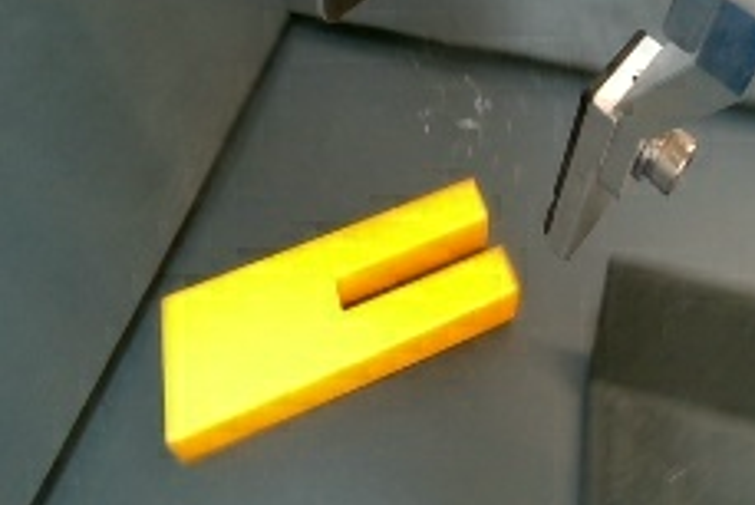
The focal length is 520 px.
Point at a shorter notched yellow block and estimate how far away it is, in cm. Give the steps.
Pixel: (258, 344)
Opposite edges: (167, 384), (482, 248)
Apparent size = √((482 − 167)² + (384 − 248)²) = 343 px
True size ≈ 14.8 cm
Distance = focal length × true size ÷ apparent size = 520 × 14.8 ÷ 343 = 22.4 cm
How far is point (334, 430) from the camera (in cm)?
21.8
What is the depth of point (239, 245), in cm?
26.4
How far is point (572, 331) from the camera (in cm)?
23.7
